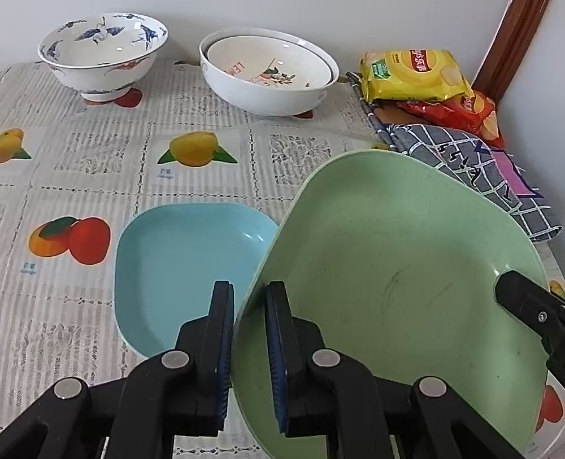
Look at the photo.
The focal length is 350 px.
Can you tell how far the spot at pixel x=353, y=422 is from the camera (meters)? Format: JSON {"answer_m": 0.061}
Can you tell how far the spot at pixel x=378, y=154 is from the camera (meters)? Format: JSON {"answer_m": 0.156}
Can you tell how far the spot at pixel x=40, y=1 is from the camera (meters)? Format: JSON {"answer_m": 0.360}
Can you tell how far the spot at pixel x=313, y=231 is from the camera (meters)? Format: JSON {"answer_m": 0.151}
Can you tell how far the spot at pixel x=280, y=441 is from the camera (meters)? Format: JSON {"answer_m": 0.108}
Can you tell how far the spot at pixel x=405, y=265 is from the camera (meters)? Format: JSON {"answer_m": 0.160}
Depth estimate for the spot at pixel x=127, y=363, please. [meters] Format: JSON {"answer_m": 0.236}
